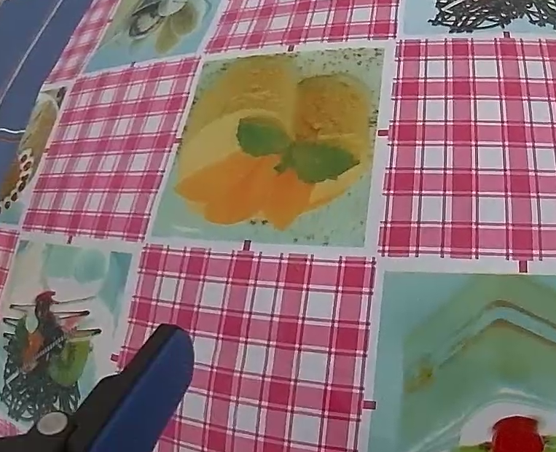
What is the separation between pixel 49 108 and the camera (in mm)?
317

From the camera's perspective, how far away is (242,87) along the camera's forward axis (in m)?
0.246

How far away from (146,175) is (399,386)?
17.5 cm

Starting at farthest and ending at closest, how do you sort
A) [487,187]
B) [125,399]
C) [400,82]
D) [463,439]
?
1. [400,82]
2. [487,187]
3. [463,439]
4. [125,399]

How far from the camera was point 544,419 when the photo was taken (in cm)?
13.4

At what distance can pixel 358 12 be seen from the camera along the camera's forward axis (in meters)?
0.240

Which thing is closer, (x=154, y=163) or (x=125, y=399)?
(x=125, y=399)

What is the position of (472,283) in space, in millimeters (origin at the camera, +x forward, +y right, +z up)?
(165, 76, -24)

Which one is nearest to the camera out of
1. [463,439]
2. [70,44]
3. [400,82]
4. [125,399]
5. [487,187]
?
[125,399]

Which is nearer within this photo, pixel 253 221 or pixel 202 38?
pixel 253 221

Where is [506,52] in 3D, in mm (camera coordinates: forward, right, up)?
(196, 115, 90)

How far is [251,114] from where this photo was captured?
237 mm

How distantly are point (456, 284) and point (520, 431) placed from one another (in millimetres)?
65

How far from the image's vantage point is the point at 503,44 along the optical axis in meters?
0.198

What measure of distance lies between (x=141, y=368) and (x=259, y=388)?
100 millimetres

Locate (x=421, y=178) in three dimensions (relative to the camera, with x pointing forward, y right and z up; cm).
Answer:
(19.0, 6.3, 2.1)

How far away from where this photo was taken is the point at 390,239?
18.5 cm

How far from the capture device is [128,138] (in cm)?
26.8

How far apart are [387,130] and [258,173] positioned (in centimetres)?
6.6

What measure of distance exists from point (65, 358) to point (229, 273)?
0.371 feet

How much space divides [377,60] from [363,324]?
13.7 cm

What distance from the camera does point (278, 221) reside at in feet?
0.680

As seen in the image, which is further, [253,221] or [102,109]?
[102,109]
